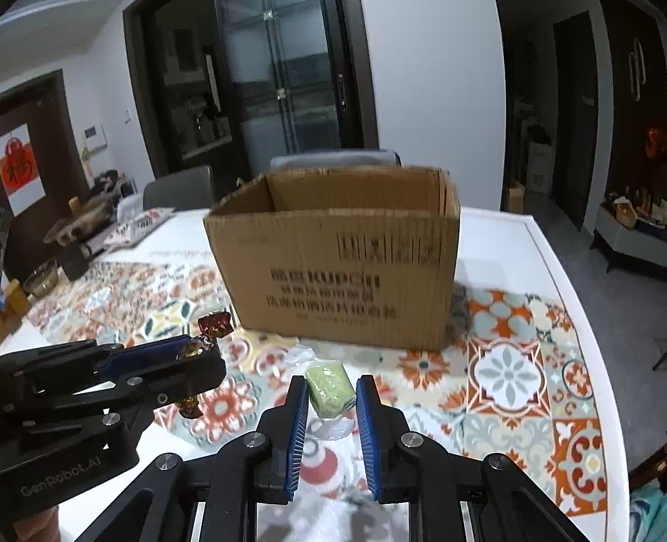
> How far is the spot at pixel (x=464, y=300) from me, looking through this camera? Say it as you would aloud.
thirty-five centimetres
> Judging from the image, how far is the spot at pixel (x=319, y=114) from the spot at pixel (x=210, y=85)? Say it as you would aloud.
two hundred thirty-eight centimetres
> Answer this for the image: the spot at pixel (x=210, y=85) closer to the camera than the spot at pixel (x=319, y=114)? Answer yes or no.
no
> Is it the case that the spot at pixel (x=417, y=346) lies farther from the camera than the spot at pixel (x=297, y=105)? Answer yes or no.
no
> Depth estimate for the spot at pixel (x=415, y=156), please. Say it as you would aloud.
one hundred twenty-seven centimetres
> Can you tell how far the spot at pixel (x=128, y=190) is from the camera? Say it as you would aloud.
one hundred eighty-three centimetres
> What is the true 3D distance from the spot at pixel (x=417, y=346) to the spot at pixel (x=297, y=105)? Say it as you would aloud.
one hundred forty-nine centimetres
